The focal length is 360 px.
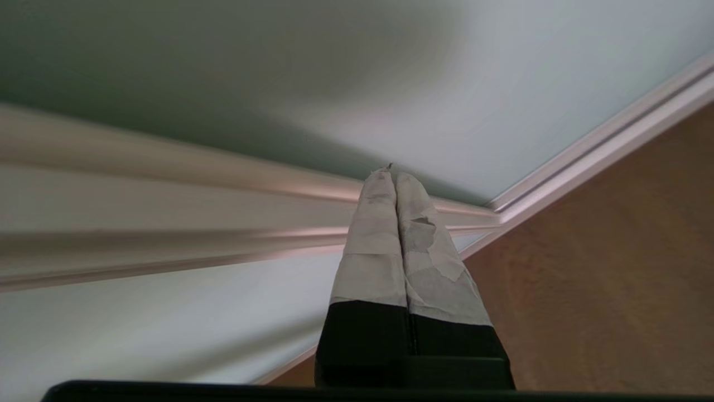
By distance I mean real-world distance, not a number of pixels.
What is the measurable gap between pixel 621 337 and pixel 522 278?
0.18 m

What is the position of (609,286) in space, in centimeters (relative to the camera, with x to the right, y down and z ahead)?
(44.2, 15.1, 62.9)

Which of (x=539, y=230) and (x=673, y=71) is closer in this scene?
(x=673, y=71)

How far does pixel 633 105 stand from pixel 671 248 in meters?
0.25

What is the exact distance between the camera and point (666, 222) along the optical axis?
0.60 metres

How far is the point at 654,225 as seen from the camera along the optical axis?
0.61 m

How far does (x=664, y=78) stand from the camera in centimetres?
53.2

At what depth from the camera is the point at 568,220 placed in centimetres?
66.3

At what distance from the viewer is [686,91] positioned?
21.54 inches

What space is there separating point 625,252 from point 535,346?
23.2 centimetres

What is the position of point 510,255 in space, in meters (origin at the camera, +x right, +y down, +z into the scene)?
(0.294, 0.108, 0.700)

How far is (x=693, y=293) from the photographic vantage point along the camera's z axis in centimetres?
58.3

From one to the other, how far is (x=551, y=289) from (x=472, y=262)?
0.493 ft

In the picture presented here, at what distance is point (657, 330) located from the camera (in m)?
0.60

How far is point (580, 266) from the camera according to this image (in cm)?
64.9

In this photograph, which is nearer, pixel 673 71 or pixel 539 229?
pixel 673 71

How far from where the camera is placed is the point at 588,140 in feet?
1.92

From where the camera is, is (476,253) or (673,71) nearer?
(673,71)

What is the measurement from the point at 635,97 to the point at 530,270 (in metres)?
0.34

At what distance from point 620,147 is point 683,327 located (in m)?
0.32

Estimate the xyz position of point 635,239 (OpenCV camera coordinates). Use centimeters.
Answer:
(48.0, 6.8, 61.9)
